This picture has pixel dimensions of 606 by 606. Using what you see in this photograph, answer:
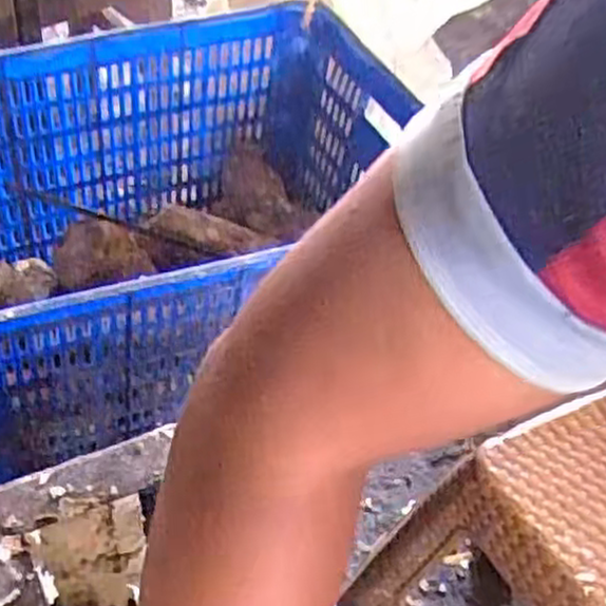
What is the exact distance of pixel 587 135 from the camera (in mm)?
246

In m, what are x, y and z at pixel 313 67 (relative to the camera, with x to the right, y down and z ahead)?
(0.005, -0.318, 1.190)

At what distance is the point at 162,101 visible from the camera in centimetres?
111.3

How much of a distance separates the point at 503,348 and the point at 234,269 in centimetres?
54.3

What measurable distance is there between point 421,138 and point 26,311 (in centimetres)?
50.8

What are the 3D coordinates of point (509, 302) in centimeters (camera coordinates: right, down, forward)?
(5.7, 0.1, 24.6)

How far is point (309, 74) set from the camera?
1196 mm

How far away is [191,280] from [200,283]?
0.01 meters

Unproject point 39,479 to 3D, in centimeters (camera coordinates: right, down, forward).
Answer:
(-15.4, 10.2, 44.7)

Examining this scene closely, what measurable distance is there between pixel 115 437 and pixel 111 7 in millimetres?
802

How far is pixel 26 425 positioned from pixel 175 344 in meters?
0.19

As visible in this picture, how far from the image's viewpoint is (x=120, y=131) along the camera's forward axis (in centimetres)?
111.3

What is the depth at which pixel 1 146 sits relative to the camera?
1.03 meters

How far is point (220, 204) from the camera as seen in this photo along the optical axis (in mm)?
1284

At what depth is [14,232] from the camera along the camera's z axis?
1123mm

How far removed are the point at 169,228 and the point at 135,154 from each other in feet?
0.49

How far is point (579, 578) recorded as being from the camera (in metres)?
0.74

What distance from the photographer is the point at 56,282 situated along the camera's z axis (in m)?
1.04
